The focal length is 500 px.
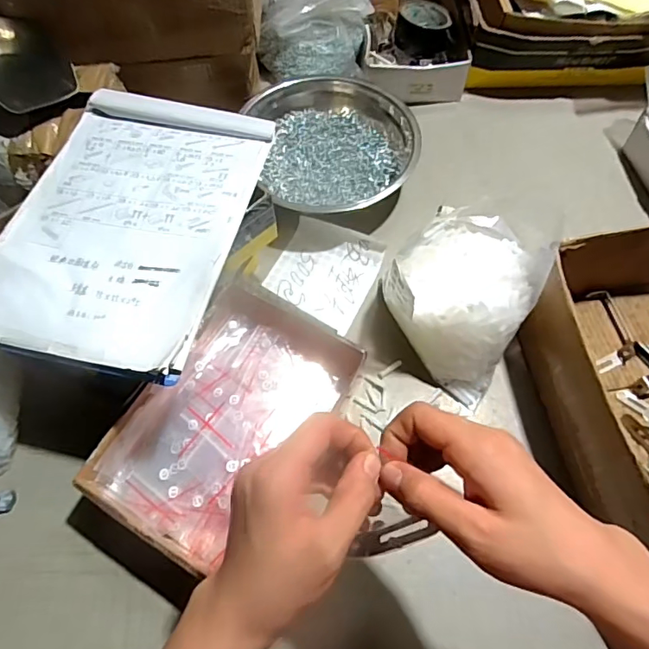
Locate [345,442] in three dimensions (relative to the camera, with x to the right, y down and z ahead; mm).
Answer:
(12, 71, 307)

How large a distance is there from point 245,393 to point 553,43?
0.655 metres

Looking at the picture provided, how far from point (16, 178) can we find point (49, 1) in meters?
0.221

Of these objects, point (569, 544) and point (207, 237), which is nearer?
point (569, 544)

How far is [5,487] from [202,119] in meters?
0.438

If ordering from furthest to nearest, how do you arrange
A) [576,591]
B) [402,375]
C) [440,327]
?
[402,375], [440,327], [576,591]

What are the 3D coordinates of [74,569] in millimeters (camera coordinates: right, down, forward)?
(-244, 238, 499)

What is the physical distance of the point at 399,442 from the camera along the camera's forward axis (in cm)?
31.6

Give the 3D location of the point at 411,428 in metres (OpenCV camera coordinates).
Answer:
(0.054, 0.063, 0.315)

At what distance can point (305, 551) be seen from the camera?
270mm

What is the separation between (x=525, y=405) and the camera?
55.8 centimetres

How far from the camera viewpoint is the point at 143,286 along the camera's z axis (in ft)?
1.473

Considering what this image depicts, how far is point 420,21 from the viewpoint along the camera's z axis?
32.34 inches

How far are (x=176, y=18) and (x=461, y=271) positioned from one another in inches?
18.88

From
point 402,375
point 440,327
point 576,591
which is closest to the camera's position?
point 576,591

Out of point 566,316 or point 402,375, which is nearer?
point 566,316

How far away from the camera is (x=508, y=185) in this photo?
2.288 ft

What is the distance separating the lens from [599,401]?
453mm

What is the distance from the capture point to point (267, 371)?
53.7 centimetres

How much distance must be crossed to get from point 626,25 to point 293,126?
0.486 meters

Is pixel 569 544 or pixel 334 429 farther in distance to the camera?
pixel 334 429

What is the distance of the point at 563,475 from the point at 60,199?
58.1 cm

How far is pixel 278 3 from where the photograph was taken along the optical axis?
29.34 inches
